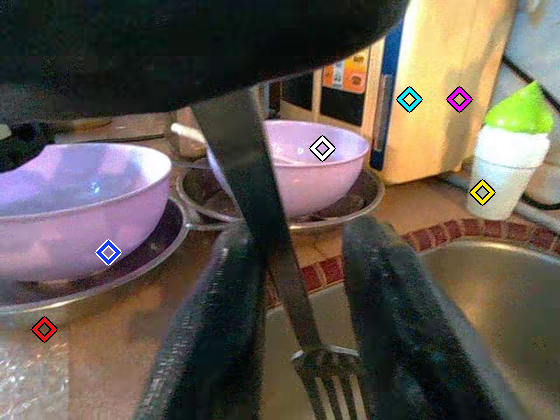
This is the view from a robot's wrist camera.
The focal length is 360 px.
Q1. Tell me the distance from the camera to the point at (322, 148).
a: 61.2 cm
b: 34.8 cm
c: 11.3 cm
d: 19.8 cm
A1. b

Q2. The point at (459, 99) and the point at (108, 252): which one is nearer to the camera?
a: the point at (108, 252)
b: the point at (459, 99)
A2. a

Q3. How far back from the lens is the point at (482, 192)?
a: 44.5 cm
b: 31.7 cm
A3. b

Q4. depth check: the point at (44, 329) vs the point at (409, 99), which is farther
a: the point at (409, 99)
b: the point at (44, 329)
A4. a

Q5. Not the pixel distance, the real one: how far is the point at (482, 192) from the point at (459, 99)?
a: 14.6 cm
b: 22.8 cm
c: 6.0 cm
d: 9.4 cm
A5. d

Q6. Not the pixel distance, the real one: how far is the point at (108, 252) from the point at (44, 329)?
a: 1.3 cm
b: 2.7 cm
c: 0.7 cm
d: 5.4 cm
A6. d

